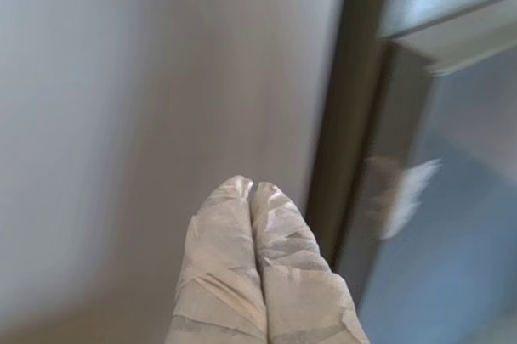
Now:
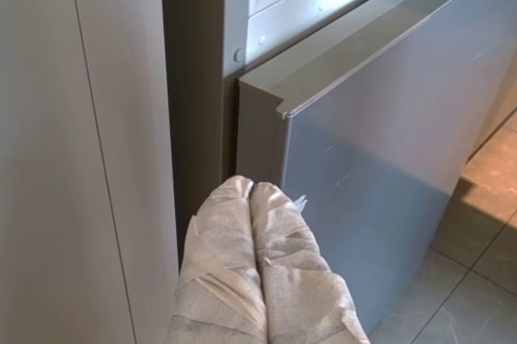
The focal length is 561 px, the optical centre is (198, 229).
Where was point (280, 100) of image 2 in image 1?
[432, 60]
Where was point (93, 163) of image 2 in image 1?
[259, 92]
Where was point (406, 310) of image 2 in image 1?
[505, 329]
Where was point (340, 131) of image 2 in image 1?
[483, 104]
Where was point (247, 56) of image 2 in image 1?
[409, 21]
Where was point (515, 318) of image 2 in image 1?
out of view
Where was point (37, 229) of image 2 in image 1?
[202, 140]
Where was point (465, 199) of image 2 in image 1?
out of view
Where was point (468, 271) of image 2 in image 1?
out of view
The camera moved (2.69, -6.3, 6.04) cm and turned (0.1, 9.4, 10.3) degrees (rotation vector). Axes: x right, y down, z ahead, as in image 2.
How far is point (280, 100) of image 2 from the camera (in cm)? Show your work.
Match in image 1: (432, 60)
Lens distortion: small
Without the rotation = (432, 60) rotated by (-0.1, -9.4, -10.3) degrees = (299, 40)
Disparity in y = 40 − 100 = -60 px
Pixels from centre = 40 − 229 = -189 px
Depth = (focal length × move down − pixels from centre × move ahead) ÷ disparity = (561 × (-6.3) − (-189) × 6.04) ÷ (-60) = (-3534.3 − (-1141.56)) ÷ (-60) = -2392.74 ÷ (-60) = 39.9 cm
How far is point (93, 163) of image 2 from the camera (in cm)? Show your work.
Match in image 1: (259, 92)
Lens distortion: small
Without the rotation = (259, 92) rotated by (-0.1, -9.4, -10.3) degrees = (142, 93)
Disparity in y = 93 − 163 = -70 px
Pixels from centre = 93 − 229 = -136 px
Depth = (focal length × move down − pixels from centre × move ahead) ÷ disparity = (561 × (-6.3) − (-136) × 6.04) ÷ (-70) = (-3534.3 − (-821.44)) ÷ (-70) = -2712.86 ÷ (-70) = 38.8 cm
